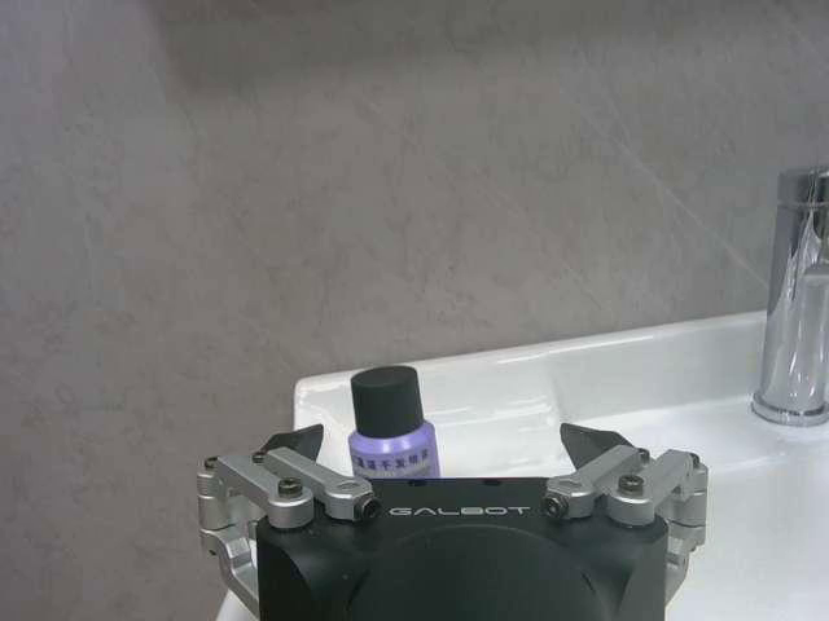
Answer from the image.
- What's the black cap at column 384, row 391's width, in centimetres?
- 3.2 cm
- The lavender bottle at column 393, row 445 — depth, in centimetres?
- 23.4 cm
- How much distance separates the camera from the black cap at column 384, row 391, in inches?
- 9.3 in
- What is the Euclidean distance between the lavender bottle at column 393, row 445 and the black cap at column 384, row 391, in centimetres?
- 2.5 cm
